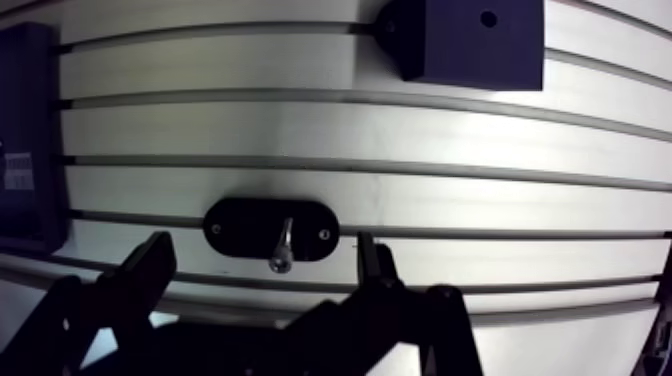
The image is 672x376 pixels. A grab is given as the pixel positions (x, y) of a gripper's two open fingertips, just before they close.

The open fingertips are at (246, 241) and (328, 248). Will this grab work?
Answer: Yes

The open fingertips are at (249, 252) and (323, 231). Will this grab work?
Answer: Yes

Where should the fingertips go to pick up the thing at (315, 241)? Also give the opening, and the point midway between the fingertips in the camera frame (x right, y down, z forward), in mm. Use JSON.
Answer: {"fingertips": [[223, 192], [303, 280]], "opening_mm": 85, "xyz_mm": [-48, 28, 265]}

